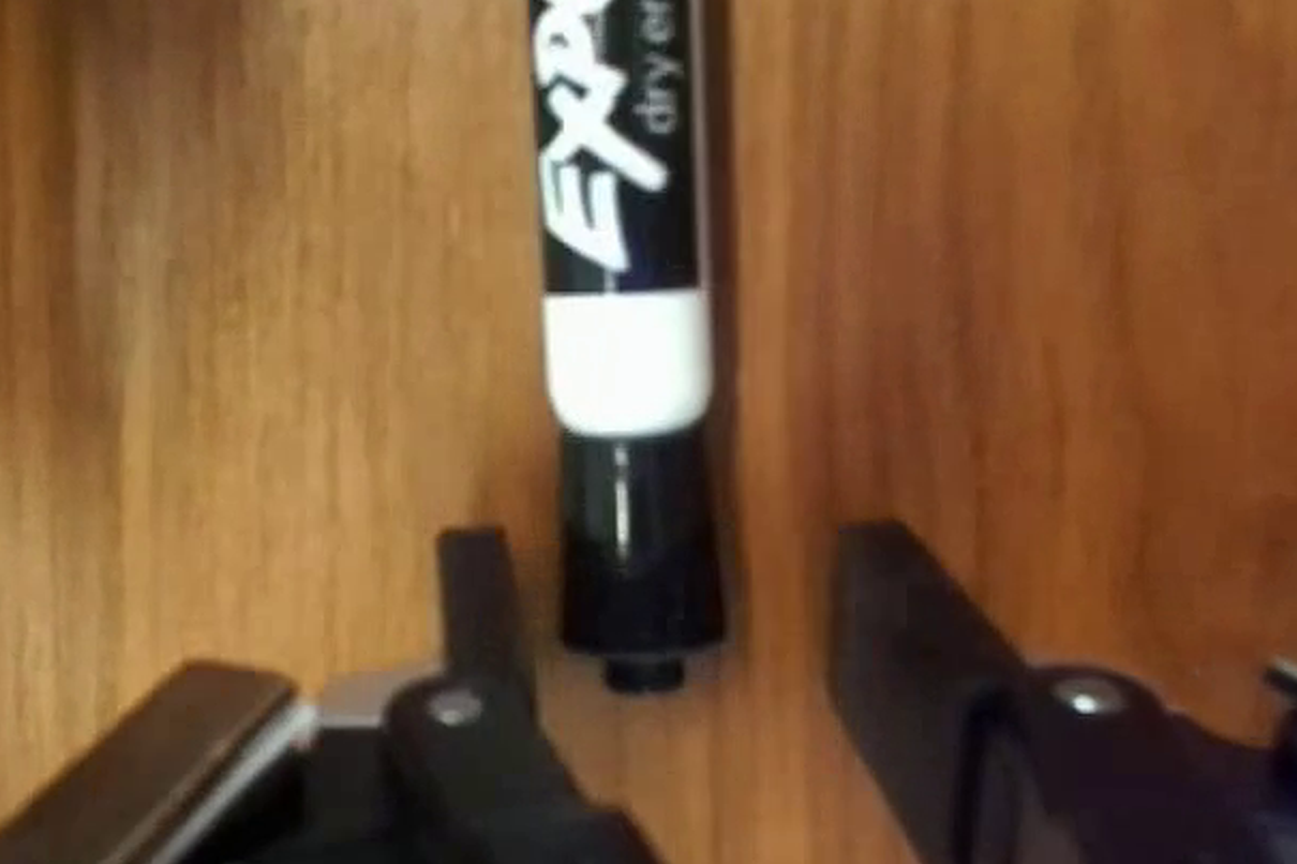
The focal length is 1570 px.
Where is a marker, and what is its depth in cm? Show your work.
Location: (618, 103)
Edges: (537, 186), (706, 181)
Span in pixels = √((706 - 537)² + (186 - 181)²) = 169 px
Actual span ≈ 1.7 cm
Distance from the camera = focal length · actual span / span in pixels = 1570 · 1.7 / 169 = 15.8 cm
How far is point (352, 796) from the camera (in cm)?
12.2
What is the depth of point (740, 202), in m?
0.17
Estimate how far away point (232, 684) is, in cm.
12.6
